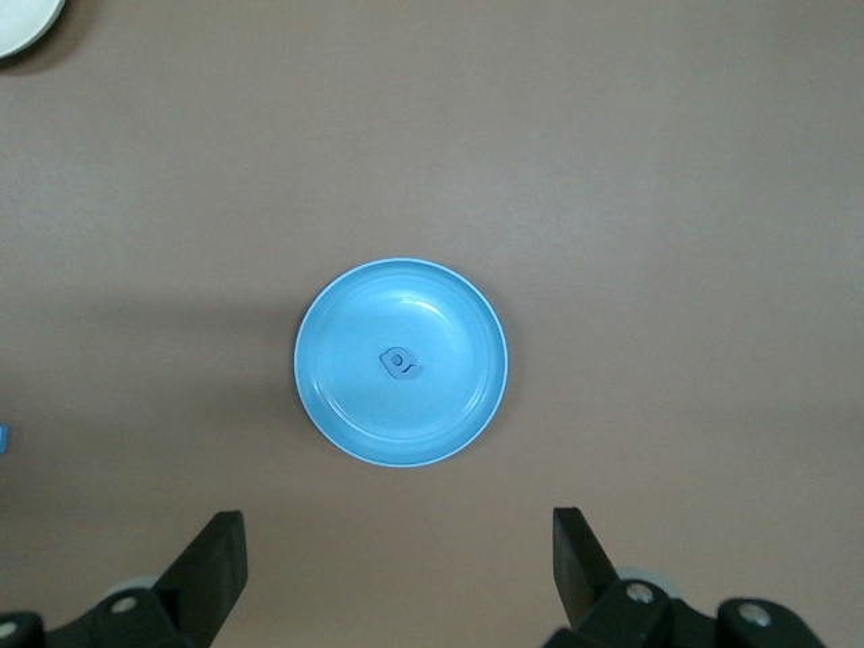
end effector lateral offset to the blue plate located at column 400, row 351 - 1.9cm to the left.
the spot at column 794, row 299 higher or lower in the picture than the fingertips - Higher.
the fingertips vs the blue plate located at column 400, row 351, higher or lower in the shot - Lower.
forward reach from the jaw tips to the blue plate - 33.4cm.
